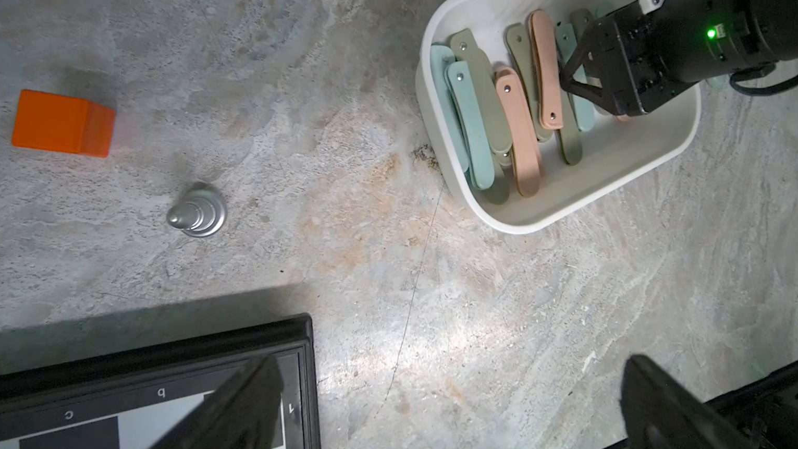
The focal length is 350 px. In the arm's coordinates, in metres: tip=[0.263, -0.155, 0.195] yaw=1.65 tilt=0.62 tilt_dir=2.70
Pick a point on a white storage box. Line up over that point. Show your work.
White storage box: at (628, 148)
Spot straight below the gripper: (366, 257)
Offset right in the picture ~ 0.242 m
Offset up in the picture ~ 0.085 m
Picture right, in the arm's axes = (cos(yaw), sin(yaw)) = (cos(1.65), sin(1.65)) = (-0.079, 0.997)
Picture up, in the arm's axes = (-sin(yaw), cos(yaw)) = (-0.997, -0.079)
Move = offset right * picture right + offset up * picture up = 0.242 * (-0.079, 0.997) + 0.085 * (-0.997, -0.079) = (-0.104, 0.235) m
New position = tip + move = (0.263, -0.155) + (-0.104, 0.235) = (0.159, 0.080) m
Length of the move = sqrt((-0.104)**2 + 0.235**2) = 0.257 m
Already lined up (within 0.02 m)? 0.257 >= 0.02, so no
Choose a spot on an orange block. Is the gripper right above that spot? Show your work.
Orange block: at (58, 124)
Spot straight below the gripper: (366, 257)
Offset right in the picture ~ -0.168 m
Offset up in the picture ~ 0.082 m
Picture right, in the arm's axes = (cos(yaw), sin(yaw)) = (cos(1.65), sin(1.65)) = (-0.079, 0.997)
Picture up, in the arm's axes = (-sin(yaw), cos(yaw)) = (-0.997, -0.079)
Move = offset right * picture right + offset up * picture up = -0.168 * (-0.079, 0.997) + 0.082 * (-0.997, -0.079) = (-0.068, -0.174) m
New position = tip + move = (0.263, -0.155) + (-0.068, -0.174) = (0.195, -0.329) m
Length of the move = sqrt((-0.068)**2 + (-0.174)**2) = 0.187 m
Lined up (within 0.02 m)? 0.187 >= 0.02, so no
